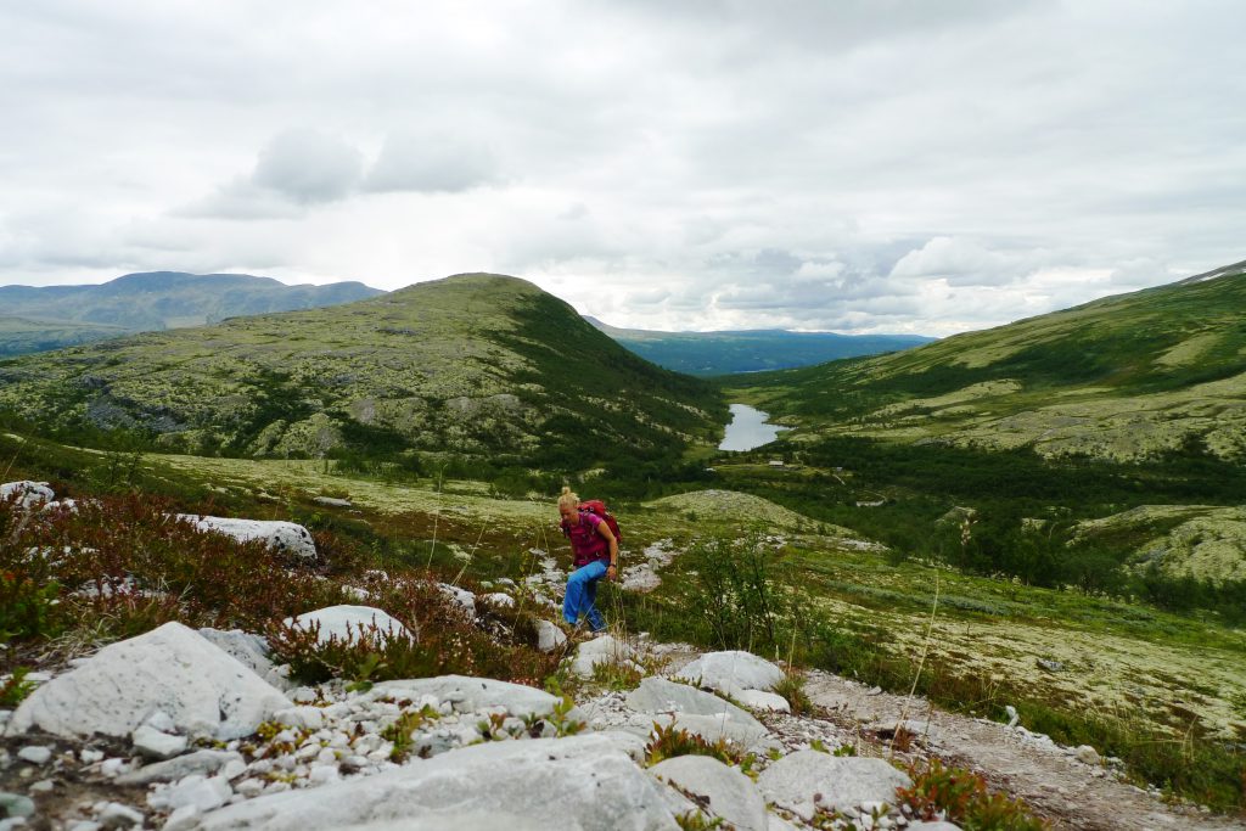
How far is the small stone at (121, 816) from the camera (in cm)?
295.1
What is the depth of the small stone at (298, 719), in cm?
422.7
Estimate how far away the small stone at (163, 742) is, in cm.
361.7
